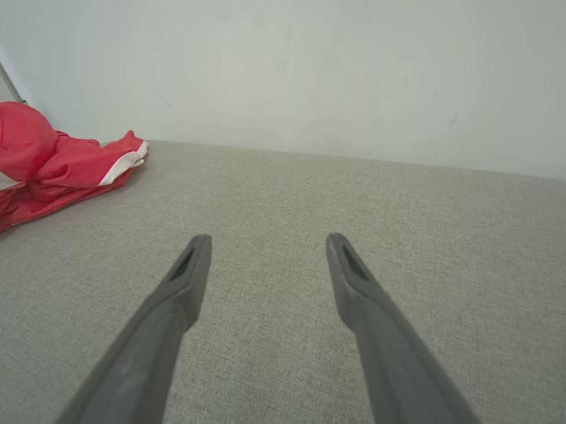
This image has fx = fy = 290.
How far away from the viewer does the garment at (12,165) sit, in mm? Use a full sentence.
The garment at (12,165) has a depth from the camera of 275 mm.
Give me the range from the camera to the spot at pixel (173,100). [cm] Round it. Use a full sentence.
The estimated depth of the spot at pixel (173,100) from the camera is 62 cm.
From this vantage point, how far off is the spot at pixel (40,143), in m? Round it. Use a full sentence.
The estimated depth of the spot at pixel (40,143) from the camera is 0.31 m.
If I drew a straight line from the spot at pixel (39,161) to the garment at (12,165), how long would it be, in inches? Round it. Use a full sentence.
Measured point to point, the spot at pixel (39,161) and the garment at (12,165) are 1 in apart.
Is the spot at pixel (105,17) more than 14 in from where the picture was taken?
Yes.
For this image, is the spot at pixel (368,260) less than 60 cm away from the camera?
Yes.
